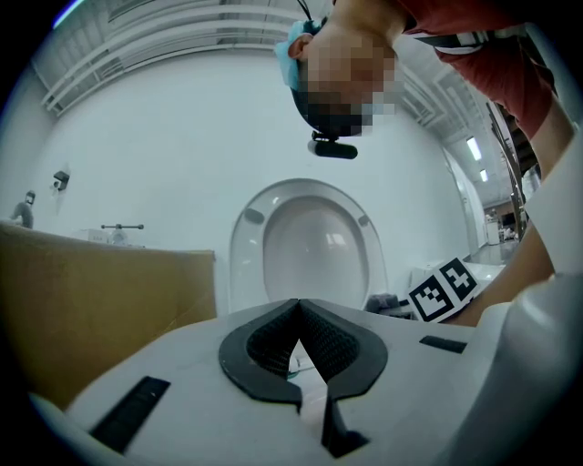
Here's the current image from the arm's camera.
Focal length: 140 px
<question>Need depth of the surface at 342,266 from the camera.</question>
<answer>approx. 29.7 centimetres</answer>
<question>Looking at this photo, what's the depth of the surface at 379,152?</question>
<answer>approx. 78.6 centimetres</answer>
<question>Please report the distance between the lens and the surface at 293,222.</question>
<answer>approx. 29.7 centimetres</answer>
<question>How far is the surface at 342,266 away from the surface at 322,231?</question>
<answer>approx. 9.1 centimetres</answer>
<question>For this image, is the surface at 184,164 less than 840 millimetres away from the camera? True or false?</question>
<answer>true</answer>
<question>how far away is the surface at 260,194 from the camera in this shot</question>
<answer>approx. 28.4 centimetres</answer>
